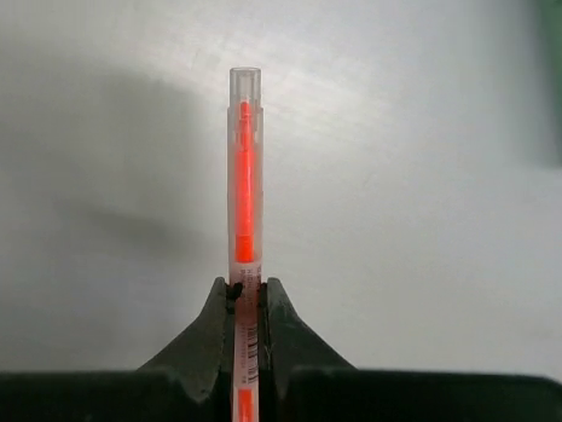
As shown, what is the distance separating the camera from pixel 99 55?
0.523 ft

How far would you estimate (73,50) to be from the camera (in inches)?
6.16

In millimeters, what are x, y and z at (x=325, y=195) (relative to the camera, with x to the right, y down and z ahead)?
(18, -6, 199)

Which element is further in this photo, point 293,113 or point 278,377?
point 293,113

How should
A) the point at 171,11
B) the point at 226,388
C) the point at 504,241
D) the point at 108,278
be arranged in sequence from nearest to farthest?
the point at 226,388, the point at 171,11, the point at 108,278, the point at 504,241

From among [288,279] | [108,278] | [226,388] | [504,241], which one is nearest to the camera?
[226,388]

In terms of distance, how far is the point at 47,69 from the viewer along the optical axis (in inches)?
6.13

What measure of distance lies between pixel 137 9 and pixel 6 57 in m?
0.05

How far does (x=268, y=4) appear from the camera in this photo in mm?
170

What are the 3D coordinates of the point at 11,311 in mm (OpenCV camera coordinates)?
(-104, 39, 176)

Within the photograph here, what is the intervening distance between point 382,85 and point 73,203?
0.418ft

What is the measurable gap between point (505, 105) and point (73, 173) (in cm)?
17.9

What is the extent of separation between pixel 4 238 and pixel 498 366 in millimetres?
244

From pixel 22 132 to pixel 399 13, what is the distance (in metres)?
0.14

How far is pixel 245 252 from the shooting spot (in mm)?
121

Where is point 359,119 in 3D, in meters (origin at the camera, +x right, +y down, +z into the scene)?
(0.031, -0.037, 0.193)

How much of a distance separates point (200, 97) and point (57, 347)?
0.12 m

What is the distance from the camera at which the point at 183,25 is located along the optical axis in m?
0.16

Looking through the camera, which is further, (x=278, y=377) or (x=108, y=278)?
(x=108, y=278)

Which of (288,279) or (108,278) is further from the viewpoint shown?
(288,279)

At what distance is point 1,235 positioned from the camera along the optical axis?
16.7 centimetres

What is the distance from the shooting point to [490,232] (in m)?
0.23

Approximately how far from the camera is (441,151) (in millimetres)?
208
